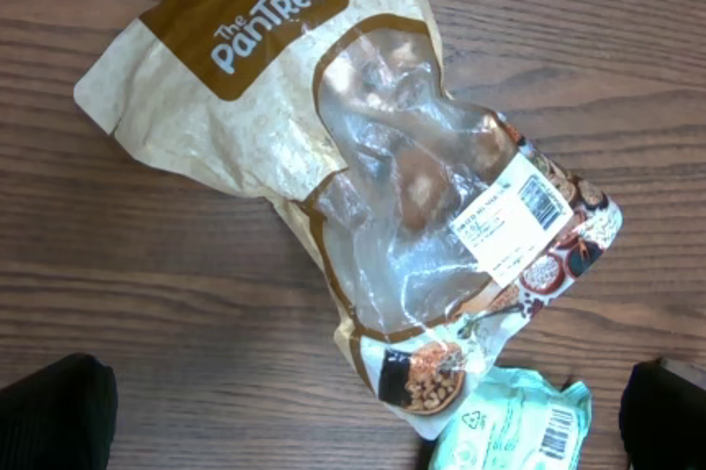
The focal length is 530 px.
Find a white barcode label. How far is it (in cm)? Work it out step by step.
Pixel: (510, 223)
Endpoints: (476, 258), (549, 183)
Size in the image = sqrt((549 - 476)**2 + (258 - 183)**2) = 105 px
Real size ~ 4.7 cm
Distance = focal length * real size / size in the image = 530 * 4.7 / 105 = 23.7 cm
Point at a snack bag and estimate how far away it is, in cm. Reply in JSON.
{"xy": [261, 89], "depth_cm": 19.9}
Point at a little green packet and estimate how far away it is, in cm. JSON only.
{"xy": [516, 431], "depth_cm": 25.8}
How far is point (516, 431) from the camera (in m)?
0.258
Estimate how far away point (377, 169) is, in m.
0.231
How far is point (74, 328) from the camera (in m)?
0.240
